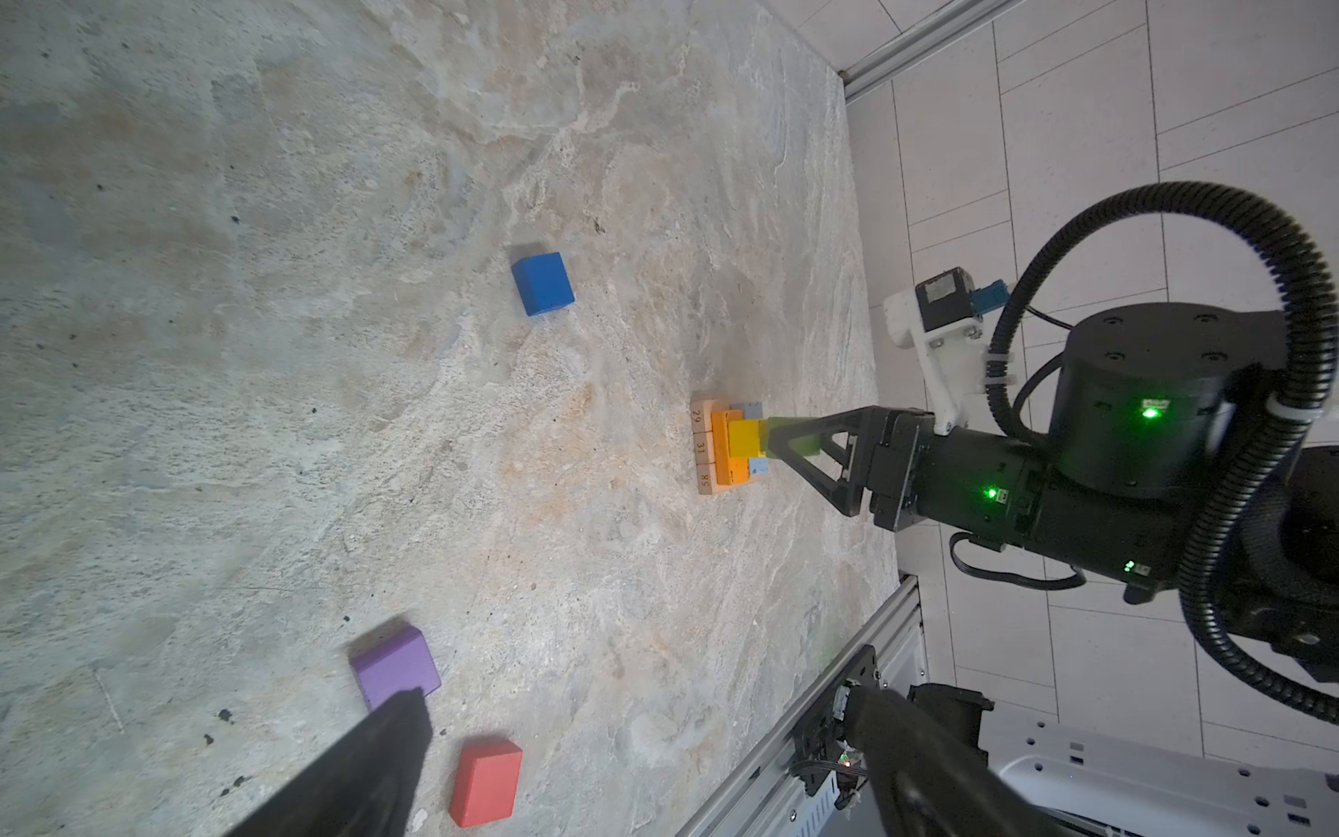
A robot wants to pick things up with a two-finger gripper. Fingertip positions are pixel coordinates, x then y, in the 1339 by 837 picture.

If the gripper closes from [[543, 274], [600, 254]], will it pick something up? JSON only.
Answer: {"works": false, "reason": "finger_hits_object"}

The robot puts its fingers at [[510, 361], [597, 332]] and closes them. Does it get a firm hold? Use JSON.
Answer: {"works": false, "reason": "misses"}

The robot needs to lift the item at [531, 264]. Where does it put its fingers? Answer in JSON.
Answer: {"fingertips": [[506, 301], [573, 279]]}

